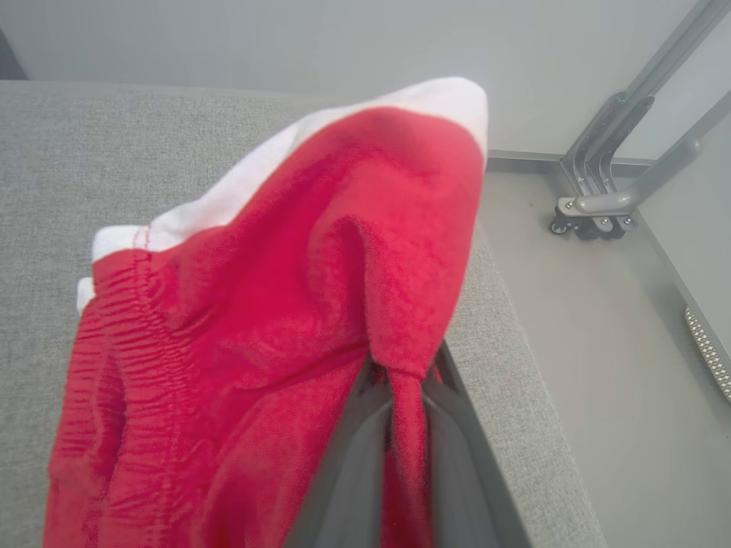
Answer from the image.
How far is pixel (486, 55) from where the picture was taken, in cm?
Answer:
55.7 centimeters.
does pixel (22, 397) sit further than 30 centimeters away from the lens
Reply YES or NO.
Answer:
NO.
i need the depth for pixel (598, 102)
I need it in cm.
Answer:
66.4 centimeters.
depth of pixel (691, 204)
I need it in cm.
Answer:
54.5 centimeters.
From this vantage point, how far off is pixel (491, 412), in cm?
Answer:
17.9 centimeters.
what is distance of pixel (419, 44) to the camera
I need it in cm.
Answer:
53.3 centimeters.
Compute the norm of the vector from pixel (419, 44) to pixel (604, 65). I need it in cm.
Answer:
33.2 centimeters.
Distance of pixel (604, 65) from the lens, in cm?
Answer:
59.2 centimeters.
